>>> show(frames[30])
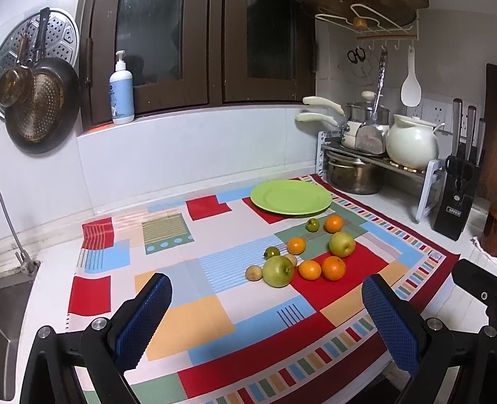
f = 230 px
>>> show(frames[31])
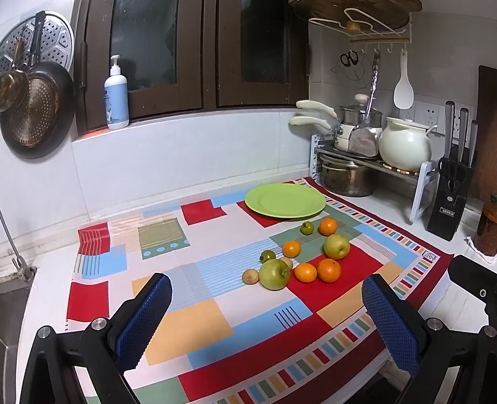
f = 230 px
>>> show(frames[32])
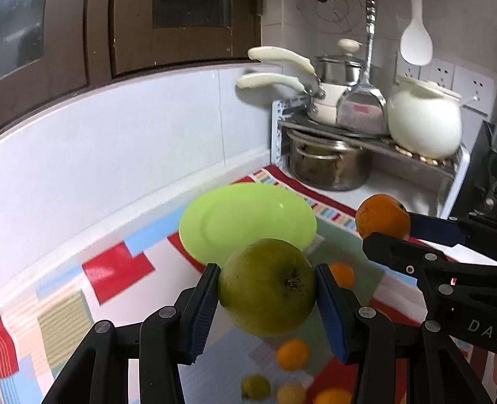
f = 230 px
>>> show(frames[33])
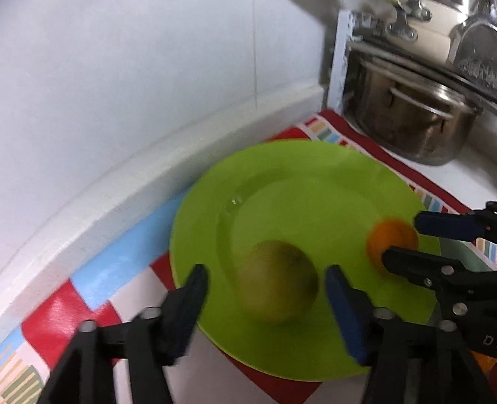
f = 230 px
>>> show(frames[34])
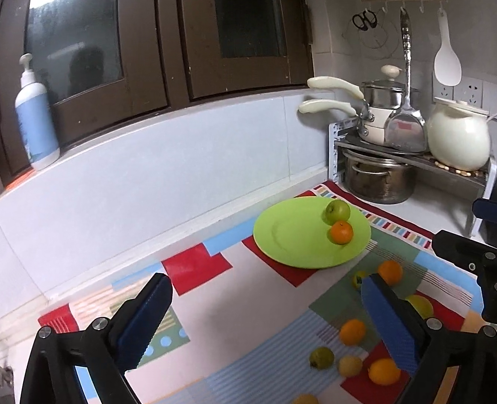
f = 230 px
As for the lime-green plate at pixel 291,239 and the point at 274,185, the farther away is the point at 274,185.
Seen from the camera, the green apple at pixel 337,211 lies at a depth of 16.1 in.
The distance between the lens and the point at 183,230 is 16.4 in.
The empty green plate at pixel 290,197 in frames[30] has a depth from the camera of 25.3 in.
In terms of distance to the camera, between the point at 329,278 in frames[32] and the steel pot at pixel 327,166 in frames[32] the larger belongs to the steel pot at pixel 327,166 in frames[32].
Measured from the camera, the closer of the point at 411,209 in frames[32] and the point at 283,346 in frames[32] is the point at 283,346 in frames[32].
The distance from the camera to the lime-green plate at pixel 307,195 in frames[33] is 8.2 in.
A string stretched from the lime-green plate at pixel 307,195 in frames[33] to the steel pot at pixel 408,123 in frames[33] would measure 6.4 in.
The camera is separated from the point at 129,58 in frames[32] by 11.8 in.
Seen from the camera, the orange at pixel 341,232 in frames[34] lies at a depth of 14.6 in.
